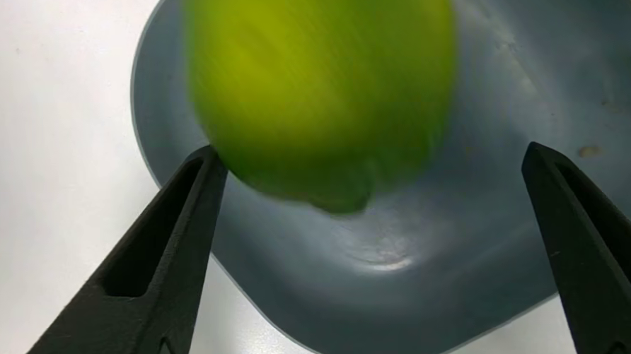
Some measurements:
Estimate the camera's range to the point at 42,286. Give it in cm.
Its depth is about 19.9 centimeters.
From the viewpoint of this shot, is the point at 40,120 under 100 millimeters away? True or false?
false
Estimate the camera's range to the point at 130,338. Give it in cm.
Around 6.7 centimeters.
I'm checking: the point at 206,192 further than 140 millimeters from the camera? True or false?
false
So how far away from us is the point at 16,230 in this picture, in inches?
The depth is 7.7 inches.
